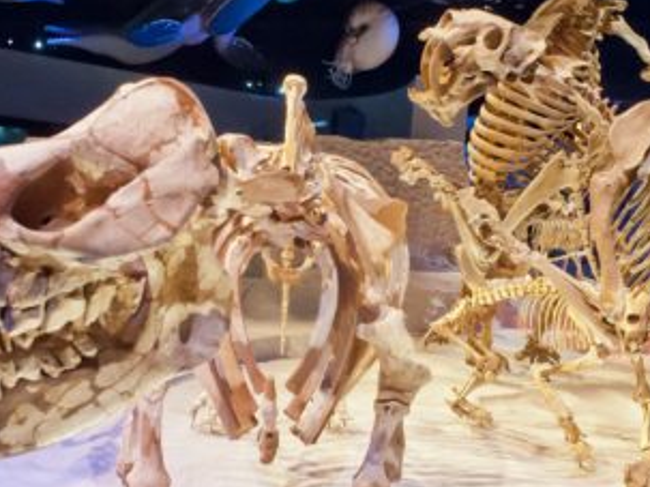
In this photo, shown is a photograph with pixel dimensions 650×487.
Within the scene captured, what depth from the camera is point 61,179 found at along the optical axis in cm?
137

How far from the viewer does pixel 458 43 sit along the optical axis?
2980mm

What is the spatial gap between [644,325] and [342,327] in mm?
1201

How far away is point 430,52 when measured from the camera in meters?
3.04

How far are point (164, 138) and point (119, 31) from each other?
4.92 meters

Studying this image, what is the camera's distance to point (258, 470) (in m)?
3.85

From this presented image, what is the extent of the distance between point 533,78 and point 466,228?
104 cm

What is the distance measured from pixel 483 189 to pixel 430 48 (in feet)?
3.34

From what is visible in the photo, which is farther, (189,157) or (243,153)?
(243,153)

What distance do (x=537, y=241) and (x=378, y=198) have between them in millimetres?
3939

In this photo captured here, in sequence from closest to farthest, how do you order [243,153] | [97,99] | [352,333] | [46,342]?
1. [46,342]
2. [243,153]
3. [352,333]
4. [97,99]

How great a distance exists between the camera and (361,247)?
245 cm

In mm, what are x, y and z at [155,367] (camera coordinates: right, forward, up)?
(-357, 1505, -266)

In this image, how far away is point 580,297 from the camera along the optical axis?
2.82 m

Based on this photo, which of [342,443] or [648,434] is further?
[342,443]

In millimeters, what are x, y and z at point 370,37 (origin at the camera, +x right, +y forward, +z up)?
(487, 7316, 2139)

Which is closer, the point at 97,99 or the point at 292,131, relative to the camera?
the point at 292,131

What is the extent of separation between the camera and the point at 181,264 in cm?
158

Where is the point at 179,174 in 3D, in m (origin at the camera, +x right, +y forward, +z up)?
(-0.28, 1.41, 0.13)

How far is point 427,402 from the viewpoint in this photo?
5523mm

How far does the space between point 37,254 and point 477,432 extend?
161 inches

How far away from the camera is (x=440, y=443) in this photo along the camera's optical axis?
454cm

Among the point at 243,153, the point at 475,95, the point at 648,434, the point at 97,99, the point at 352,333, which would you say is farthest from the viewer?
the point at 97,99
